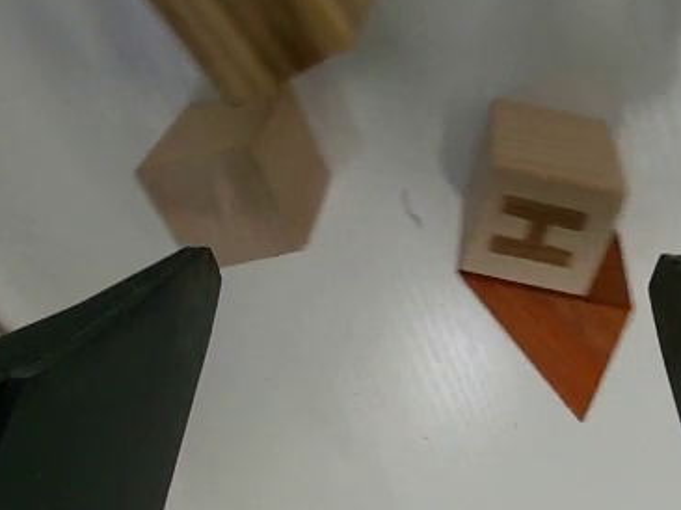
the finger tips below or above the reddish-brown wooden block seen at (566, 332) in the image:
Above.
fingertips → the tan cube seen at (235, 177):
4.5 cm.
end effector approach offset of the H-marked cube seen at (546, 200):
1.2 cm.
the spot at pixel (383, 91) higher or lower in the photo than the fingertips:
Higher.
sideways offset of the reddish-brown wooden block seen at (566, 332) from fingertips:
Right: 3.2 cm.
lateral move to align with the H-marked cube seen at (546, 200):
Right: 2.4 cm.
